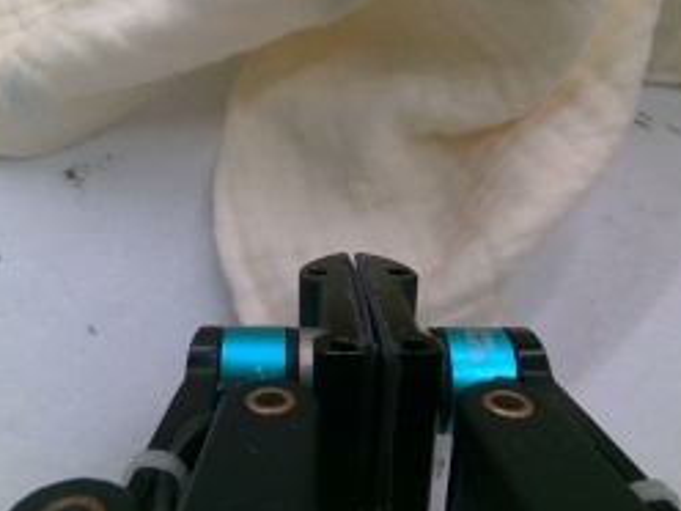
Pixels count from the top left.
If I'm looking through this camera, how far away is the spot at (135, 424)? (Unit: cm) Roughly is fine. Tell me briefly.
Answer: Looks like 11 centimetres.
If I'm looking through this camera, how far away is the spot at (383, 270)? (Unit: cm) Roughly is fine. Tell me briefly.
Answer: Looks like 10 centimetres.
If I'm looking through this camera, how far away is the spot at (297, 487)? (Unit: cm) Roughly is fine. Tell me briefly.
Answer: Looks like 5 centimetres.
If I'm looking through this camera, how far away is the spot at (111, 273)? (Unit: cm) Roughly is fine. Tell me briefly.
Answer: Looks like 13 centimetres.
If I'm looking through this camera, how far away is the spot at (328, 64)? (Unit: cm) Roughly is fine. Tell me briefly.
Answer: Looks like 15 centimetres.
